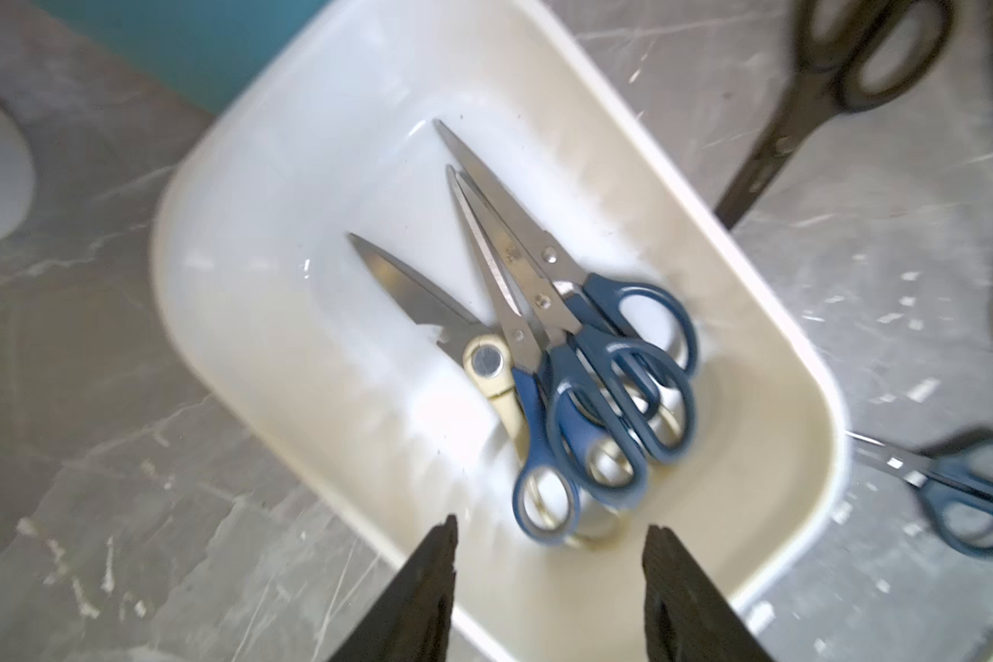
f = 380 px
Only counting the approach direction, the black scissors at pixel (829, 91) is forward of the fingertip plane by 0.155 m.
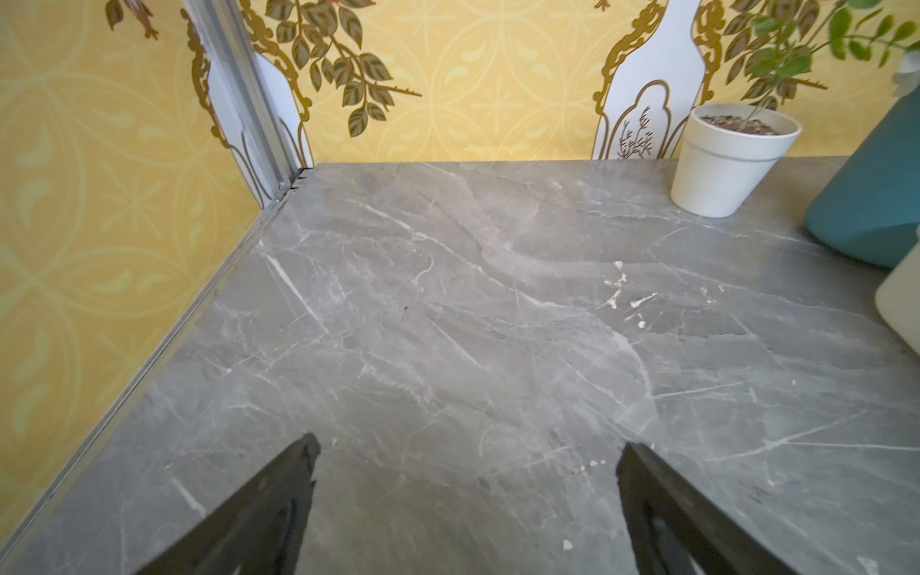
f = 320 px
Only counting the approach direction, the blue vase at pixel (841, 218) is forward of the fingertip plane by 0.215 m.
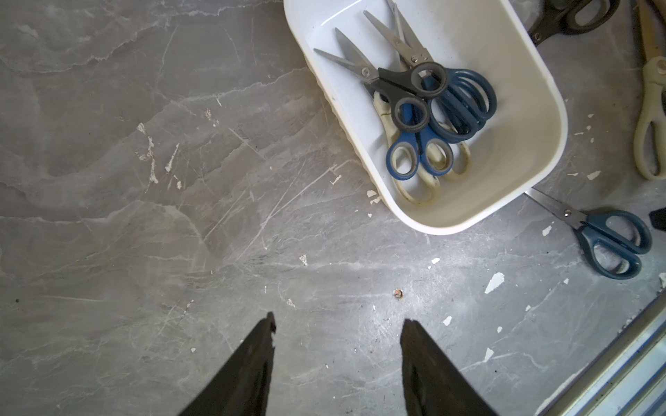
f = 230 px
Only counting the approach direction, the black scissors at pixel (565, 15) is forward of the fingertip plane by 0.244 m.
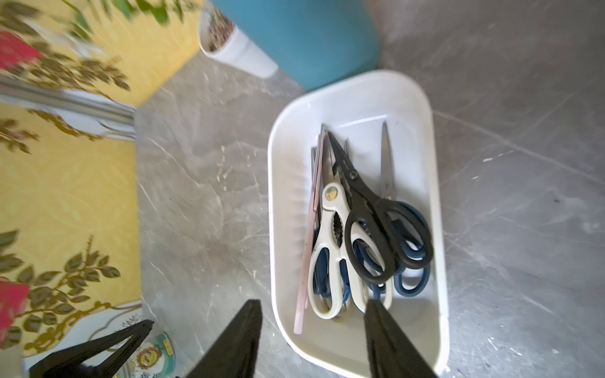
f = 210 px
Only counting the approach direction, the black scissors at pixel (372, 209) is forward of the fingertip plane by 0.108 m.
